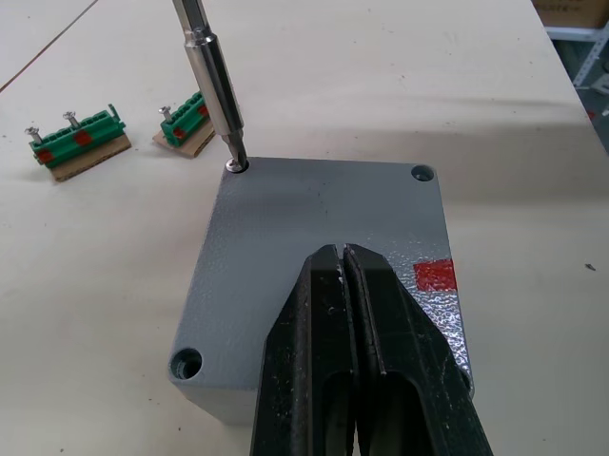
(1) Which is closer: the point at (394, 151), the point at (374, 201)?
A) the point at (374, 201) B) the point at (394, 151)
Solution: A
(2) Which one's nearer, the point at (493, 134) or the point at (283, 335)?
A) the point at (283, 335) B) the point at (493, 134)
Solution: A
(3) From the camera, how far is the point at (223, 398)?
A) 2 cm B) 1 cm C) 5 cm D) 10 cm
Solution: D
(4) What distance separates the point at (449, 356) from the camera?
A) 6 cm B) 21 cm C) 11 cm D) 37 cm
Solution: A
